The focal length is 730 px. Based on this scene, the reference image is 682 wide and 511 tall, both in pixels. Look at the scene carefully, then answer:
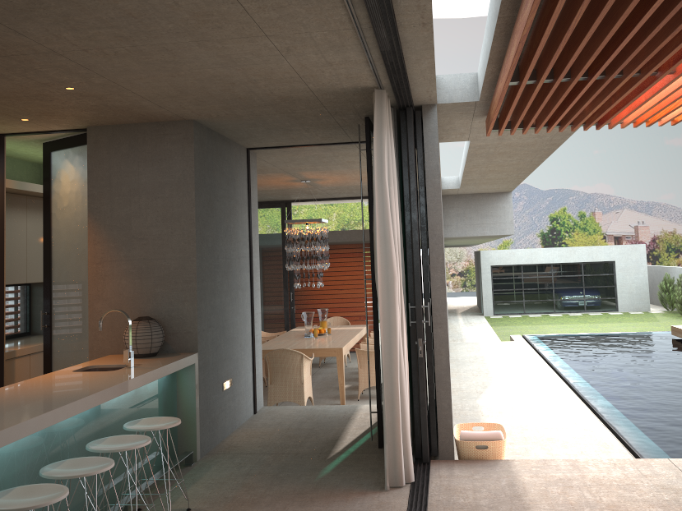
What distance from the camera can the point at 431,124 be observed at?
613cm

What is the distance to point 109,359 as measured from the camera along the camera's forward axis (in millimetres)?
6207

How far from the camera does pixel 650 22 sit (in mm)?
3639

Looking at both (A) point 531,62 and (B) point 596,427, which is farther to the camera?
(B) point 596,427

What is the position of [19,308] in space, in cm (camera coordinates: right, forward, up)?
(-377, 867, -61)

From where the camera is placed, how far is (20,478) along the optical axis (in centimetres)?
408

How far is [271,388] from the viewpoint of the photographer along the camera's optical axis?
30.8ft

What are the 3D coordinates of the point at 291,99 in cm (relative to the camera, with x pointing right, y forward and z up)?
(-40, 577, 125)

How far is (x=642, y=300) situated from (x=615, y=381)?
20.9 meters

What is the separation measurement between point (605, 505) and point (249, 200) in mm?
4850

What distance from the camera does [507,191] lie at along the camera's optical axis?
1547 centimetres

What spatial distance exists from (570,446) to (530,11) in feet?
17.8

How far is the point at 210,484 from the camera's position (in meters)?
5.69

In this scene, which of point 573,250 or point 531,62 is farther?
point 573,250

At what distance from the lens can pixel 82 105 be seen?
5710 millimetres

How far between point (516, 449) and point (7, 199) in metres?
5.78

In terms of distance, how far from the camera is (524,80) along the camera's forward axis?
4586 mm

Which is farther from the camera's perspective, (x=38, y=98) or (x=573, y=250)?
(x=573, y=250)

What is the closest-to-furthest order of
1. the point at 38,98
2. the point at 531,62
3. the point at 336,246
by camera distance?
the point at 531,62, the point at 38,98, the point at 336,246

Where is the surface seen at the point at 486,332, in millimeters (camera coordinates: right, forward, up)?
(4804, 24180, -2519)

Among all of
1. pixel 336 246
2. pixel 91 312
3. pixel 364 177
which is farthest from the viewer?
pixel 336 246

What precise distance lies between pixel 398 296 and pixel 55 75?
2.91 metres

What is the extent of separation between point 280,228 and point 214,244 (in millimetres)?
8628
